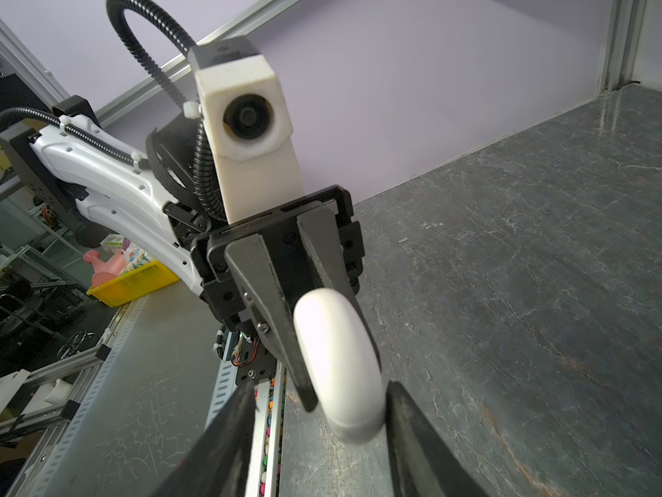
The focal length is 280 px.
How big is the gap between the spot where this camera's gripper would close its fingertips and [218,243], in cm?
9.1

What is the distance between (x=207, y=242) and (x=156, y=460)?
0.44 m

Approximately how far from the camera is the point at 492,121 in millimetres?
610

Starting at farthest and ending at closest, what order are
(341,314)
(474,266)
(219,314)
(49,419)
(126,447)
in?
(49,419)
(126,447)
(474,266)
(219,314)
(341,314)

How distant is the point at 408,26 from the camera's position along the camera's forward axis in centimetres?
50.2

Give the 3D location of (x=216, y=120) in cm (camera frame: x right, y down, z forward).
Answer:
(-4.5, -4.7, 10.7)

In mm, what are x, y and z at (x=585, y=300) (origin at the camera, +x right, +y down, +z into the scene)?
(288, 55, 332)

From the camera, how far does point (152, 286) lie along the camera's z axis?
75.8 cm

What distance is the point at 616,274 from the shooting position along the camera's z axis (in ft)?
1.10

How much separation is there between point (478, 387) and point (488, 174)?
0.37m

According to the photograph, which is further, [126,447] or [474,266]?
[126,447]

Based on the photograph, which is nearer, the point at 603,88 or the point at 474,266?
the point at 474,266

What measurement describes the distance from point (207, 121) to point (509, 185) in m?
0.53

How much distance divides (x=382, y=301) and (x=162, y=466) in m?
0.40

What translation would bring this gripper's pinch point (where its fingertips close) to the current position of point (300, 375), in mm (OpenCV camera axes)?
(-6, -4, 8)

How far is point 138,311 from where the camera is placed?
0.74 metres

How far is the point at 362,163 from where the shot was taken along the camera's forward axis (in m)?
0.64

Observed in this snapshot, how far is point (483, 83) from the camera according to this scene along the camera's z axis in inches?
22.32

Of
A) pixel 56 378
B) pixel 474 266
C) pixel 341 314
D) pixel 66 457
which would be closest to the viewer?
pixel 341 314

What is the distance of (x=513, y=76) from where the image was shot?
1.850ft

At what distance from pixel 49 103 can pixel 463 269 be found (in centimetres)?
81.8

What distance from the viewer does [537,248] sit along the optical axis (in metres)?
0.40

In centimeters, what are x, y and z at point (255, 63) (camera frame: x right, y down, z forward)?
(-3.1, -7.0, 11.0)

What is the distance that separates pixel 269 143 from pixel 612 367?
1.223 feet

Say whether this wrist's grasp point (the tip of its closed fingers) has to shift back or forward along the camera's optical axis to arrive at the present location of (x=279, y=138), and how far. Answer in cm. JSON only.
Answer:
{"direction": "forward", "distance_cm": 2.9}

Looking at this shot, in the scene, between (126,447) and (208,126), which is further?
(126,447)

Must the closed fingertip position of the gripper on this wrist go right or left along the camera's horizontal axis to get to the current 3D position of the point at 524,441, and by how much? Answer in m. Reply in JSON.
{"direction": "right", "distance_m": 0.186}
